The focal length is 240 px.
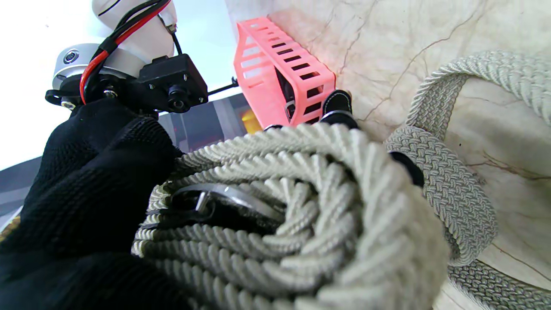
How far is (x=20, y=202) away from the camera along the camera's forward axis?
74.7cm

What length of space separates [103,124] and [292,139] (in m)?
0.105

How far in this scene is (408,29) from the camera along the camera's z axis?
0.161 m

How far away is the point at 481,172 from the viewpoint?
0.148m

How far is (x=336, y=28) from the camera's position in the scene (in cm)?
23.7

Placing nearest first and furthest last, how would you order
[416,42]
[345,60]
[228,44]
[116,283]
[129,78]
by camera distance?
[116,283] < [416,42] < [129,78] < [345,60] < [228,44]

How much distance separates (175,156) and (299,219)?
5.5 cm

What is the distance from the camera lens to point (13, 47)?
29.25 inches

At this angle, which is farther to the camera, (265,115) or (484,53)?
(265,115)

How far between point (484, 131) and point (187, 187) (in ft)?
0.545

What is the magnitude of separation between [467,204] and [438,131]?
0.182ft

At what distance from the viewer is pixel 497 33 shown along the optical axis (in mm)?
114

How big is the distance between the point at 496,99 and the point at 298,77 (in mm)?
178

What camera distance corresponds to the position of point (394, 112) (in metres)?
0.202

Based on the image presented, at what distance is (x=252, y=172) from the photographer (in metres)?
0.080

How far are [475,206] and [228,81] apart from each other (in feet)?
3.488

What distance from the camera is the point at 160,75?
0.565ft

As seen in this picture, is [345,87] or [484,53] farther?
[345,87]

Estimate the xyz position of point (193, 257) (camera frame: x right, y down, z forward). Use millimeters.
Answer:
(-21, 26, 65)

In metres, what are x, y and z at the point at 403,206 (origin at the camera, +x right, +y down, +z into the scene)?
(0.033, 0.011, 0.058)

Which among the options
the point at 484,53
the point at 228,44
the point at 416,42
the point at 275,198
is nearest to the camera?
the point at 275,198

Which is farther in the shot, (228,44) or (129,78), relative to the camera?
(228,44)

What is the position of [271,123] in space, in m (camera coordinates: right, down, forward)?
(0.003, -0.067, 0.398)
